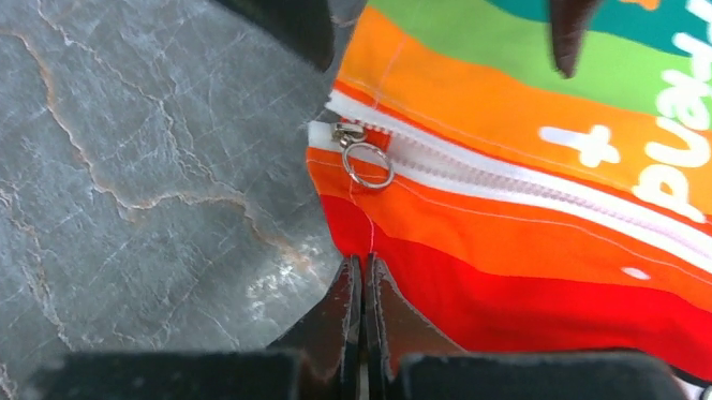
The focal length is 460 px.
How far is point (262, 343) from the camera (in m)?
0.17
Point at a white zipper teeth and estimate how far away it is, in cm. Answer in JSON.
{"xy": [490, 174], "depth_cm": 18.5}
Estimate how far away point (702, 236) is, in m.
0.18
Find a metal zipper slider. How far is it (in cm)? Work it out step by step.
Pixel: (347, 133)
Edges: (334, 124), (385, 186)
Apparent size = sqrt((385 - 334)**2 + (186 - 124)**2) = 80 px
Real size ~ 3.2 cm
Distance = focal length * real size / apparent size = 460 * 3.2 / 80 = 18.4 cm
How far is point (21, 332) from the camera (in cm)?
16.6
